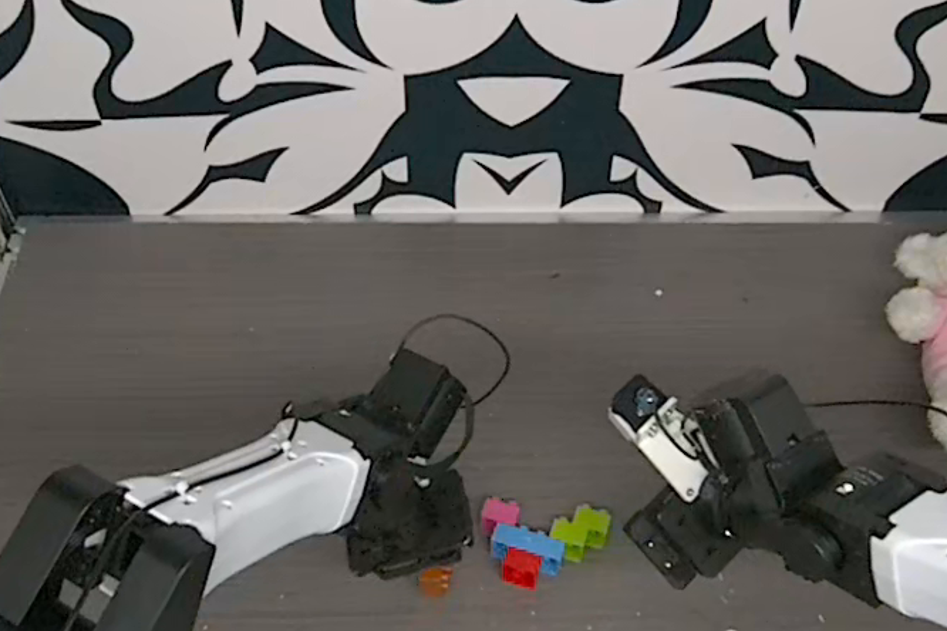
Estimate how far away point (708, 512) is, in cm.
76.3
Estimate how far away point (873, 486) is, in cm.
63.1
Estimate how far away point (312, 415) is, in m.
0.693
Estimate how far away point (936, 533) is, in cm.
58.1
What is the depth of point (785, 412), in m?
0.676
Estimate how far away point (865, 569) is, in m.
0.607
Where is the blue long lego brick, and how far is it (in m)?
(552, 552), 0.938 m
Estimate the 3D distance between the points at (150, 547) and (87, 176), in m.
0.789
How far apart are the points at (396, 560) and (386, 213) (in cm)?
51.7
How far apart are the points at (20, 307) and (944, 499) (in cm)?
95.9
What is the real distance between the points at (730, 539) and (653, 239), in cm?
56.6
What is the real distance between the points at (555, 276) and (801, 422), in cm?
52.1
